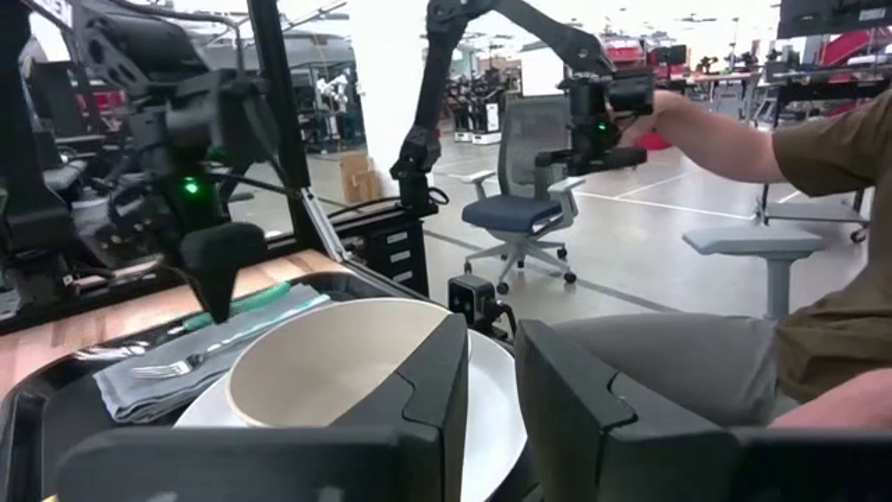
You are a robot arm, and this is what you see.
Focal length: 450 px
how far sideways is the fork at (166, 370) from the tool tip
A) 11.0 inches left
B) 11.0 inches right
A
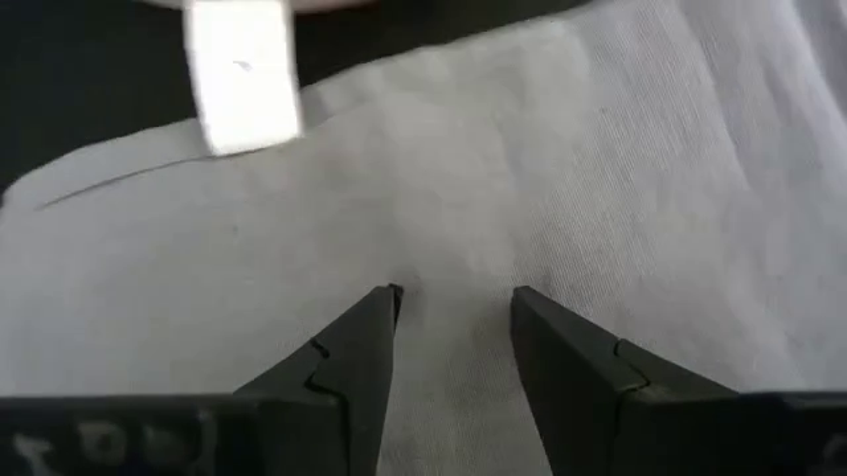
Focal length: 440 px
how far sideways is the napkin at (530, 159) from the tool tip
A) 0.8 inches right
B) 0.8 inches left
A
